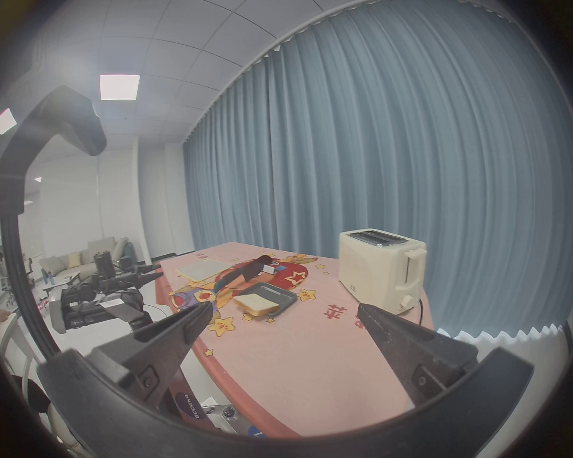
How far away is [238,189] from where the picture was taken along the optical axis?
6.091ft

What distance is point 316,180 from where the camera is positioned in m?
1.16

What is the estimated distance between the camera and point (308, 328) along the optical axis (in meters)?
0.29

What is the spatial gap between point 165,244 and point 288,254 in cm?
380.5

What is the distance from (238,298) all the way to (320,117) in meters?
1.31

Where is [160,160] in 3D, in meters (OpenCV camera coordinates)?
(-3.109, -1.690, 2.986)

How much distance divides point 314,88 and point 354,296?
1.49 meters

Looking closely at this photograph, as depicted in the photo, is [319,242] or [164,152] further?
[164,152]

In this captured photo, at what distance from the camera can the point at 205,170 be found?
2.46 meters

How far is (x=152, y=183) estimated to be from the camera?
9.475 ft

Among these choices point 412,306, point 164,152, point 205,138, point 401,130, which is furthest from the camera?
point 164,152

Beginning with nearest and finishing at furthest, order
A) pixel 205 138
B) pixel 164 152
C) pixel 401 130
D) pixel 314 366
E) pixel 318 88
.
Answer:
1. pixel 314 366
2. pixel 401 130
3. pixel 318 88
4. pixel 205 138
5. pixel 164 152

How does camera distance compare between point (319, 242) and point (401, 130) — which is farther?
point (319, 242)

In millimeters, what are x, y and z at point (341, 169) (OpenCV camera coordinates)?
(393, -419, 1025)

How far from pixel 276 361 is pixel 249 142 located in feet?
6.08

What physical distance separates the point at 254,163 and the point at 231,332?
5.262 feet

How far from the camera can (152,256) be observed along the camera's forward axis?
2894 millimetres

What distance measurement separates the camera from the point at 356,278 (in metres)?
0.36

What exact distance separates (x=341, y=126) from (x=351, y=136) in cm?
11.7

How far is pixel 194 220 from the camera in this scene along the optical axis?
321.9 centimetres

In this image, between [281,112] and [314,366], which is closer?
[314,366]

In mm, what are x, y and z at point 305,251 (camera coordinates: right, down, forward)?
(174, 205, 1366)

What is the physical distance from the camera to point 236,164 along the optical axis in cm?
179.2
